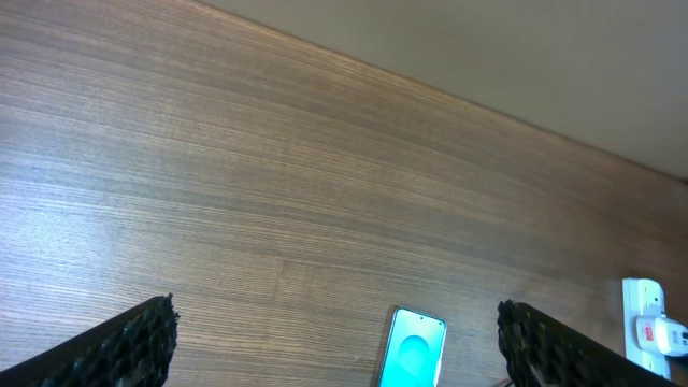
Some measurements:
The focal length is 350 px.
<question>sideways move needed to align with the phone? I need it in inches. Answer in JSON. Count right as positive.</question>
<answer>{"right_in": 3.1}</answer>
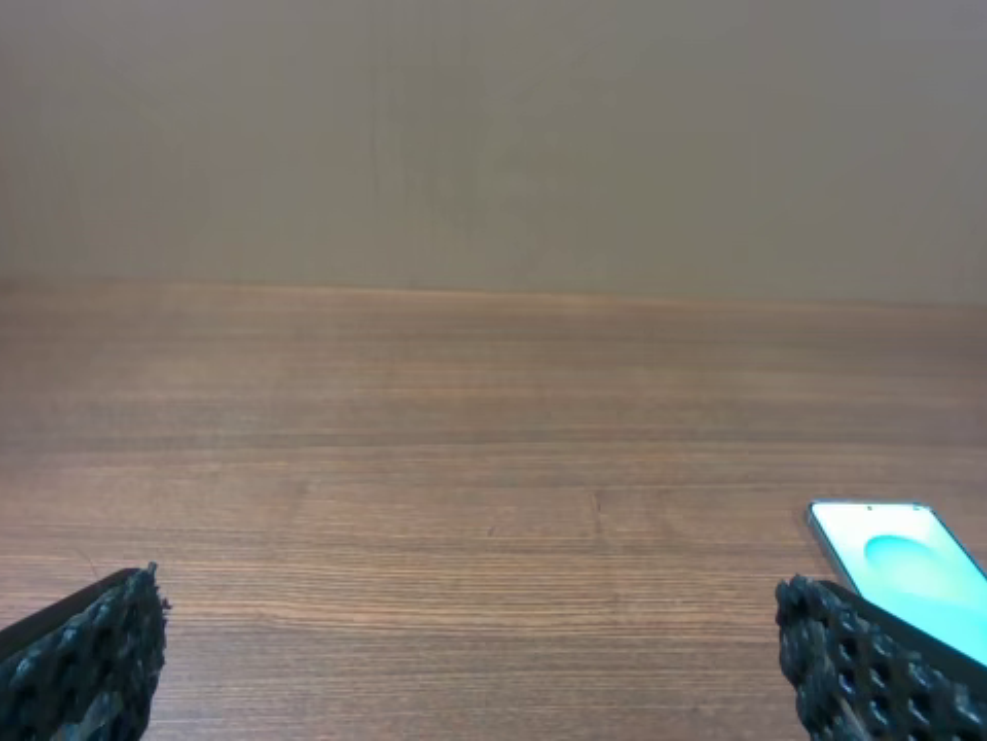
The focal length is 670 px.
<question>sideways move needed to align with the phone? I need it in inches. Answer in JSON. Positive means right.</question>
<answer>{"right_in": 8.4}</answer>
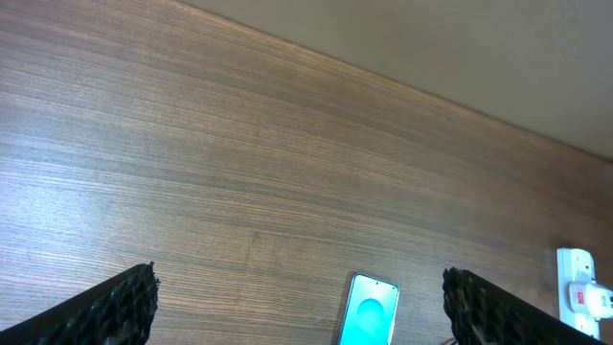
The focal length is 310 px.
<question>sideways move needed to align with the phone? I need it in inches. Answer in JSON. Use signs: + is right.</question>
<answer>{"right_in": 3.1}</answer>
